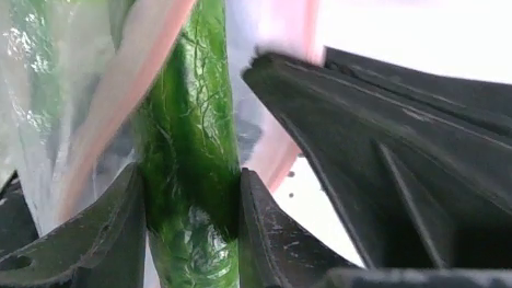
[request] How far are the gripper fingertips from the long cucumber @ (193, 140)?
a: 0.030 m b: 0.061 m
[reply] a
